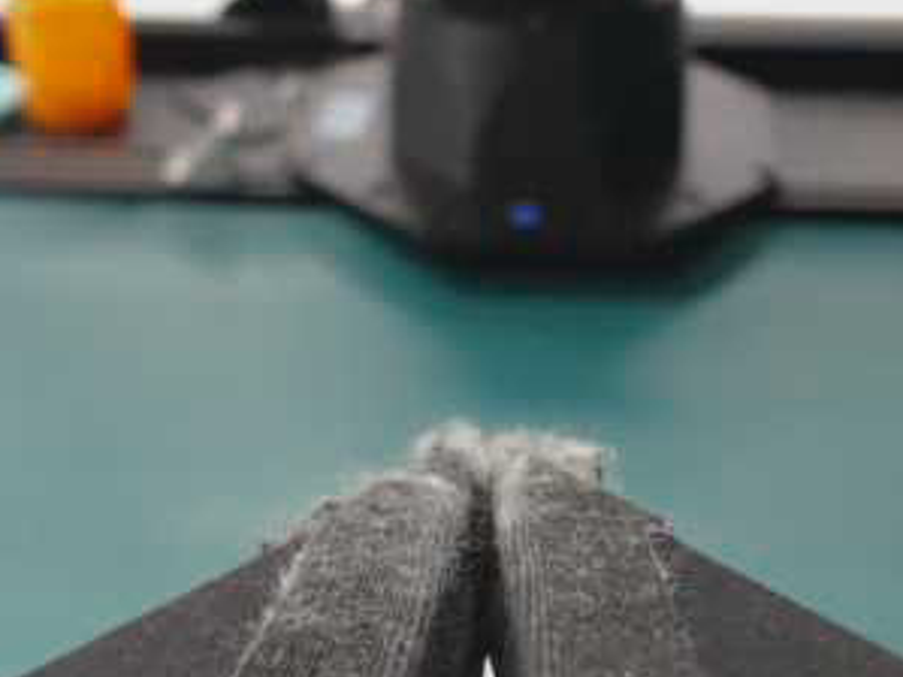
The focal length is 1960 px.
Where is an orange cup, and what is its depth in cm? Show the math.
Location: (67, 37)
Edge pixels: (10, 53), (131, 42)
Apparent size = sqrt((131 - 10)^2 + (53 - 42)^2) = 121 px
Actual size: about 5.2 cm
Distance = focal length * actual size / apparent size = 1960 * 5.2 / 121 = 84.2 cm
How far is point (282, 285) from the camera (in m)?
0.751
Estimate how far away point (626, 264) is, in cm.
76.7
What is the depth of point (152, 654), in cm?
10.5
